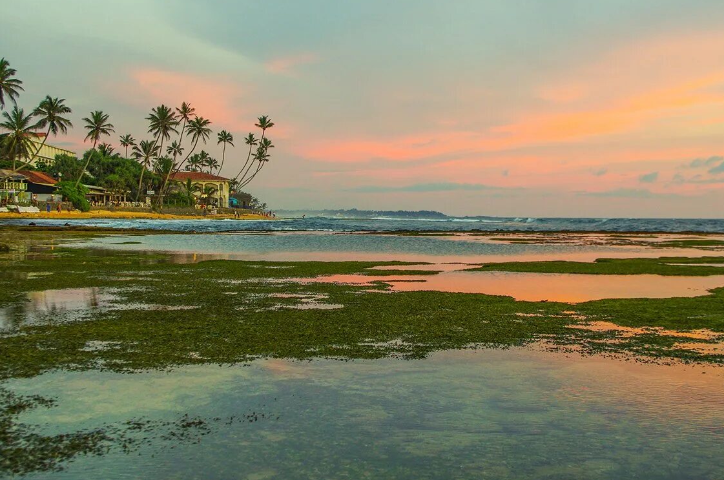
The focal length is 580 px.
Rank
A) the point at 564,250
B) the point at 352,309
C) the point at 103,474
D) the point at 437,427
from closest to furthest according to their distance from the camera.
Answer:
the point at 103,474 < the point at 437,427 < the point at 352,309 < the point at 564,250

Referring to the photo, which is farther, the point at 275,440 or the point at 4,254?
the point at 4,254

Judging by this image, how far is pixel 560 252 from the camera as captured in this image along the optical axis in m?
40.5

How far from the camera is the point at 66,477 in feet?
16.6

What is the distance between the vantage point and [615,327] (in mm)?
12275

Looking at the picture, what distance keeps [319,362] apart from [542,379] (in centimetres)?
332

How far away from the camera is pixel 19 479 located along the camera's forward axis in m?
5.02

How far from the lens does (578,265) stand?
93.0 feet

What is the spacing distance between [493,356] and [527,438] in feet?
12.3

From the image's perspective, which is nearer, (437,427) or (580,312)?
(437,427)

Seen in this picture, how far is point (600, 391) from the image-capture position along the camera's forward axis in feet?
25.0

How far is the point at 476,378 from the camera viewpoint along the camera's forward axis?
8.22 m

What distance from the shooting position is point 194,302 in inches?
591

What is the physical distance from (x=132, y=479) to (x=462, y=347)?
6.39 meters

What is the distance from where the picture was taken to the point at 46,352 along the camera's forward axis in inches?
370

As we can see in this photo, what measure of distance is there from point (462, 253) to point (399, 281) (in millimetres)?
18906

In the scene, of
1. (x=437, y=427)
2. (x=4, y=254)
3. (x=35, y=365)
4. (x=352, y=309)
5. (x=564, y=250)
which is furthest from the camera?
(x=564, y=250)

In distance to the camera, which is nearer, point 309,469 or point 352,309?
point 309,469

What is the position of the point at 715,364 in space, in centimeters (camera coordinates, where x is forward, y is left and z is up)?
(905, -555, -196)

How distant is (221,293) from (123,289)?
10.2 ft

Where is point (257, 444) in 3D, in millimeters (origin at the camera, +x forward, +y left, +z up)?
(5789, 1027, -2008)

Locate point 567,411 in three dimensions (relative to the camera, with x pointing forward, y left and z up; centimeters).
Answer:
(684, -242, -201)

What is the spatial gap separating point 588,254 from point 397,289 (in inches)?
934
